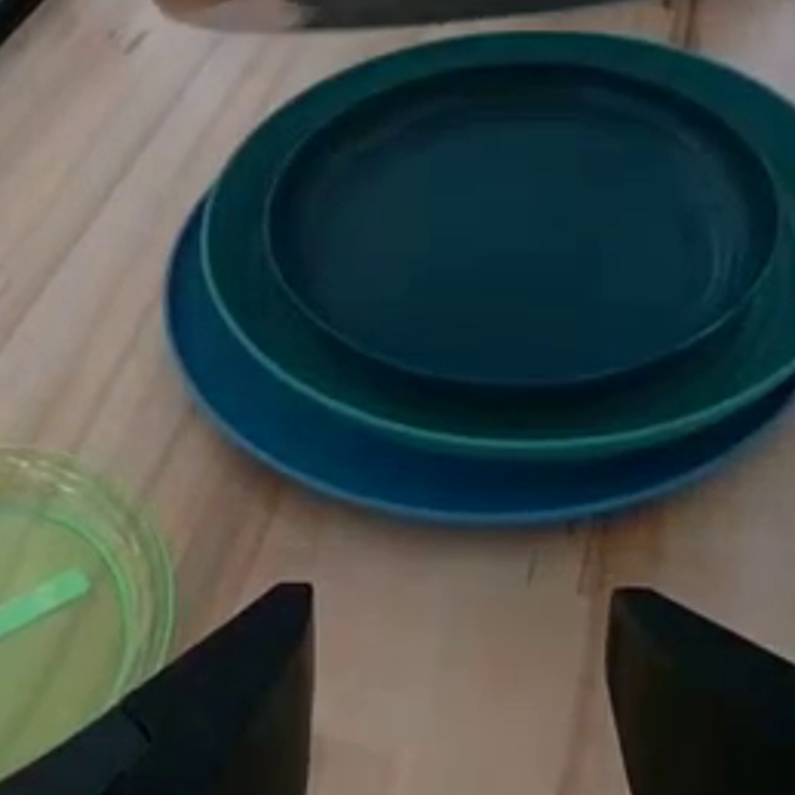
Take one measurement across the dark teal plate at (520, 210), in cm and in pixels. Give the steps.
Physical size ~ 19.8 cm
Edges: (268, 227), (775, 227)
Size in pixels = 775 - 268 = 507 px
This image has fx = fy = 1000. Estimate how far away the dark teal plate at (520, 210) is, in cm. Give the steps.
Distance from the camera = focal length * physical size / size in pixels = 1000 * 19.8 / 507 = 39.1 cm
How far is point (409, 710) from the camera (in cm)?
30.9
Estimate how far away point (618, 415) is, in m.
0.33
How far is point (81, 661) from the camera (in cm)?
32.8
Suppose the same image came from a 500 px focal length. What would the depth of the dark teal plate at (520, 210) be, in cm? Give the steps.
Distance from the camera = focal length * physical size / size in pixels = 500 * 19.8 / 507 = 19.5 cm
